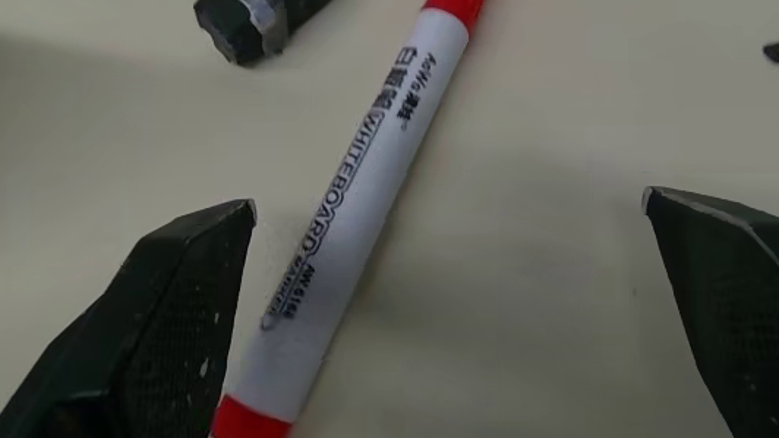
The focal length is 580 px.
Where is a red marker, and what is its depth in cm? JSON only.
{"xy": [259, 409], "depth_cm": 10.5}
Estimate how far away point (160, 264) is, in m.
0.069
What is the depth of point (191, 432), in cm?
7.2
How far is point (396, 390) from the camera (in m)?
0.114
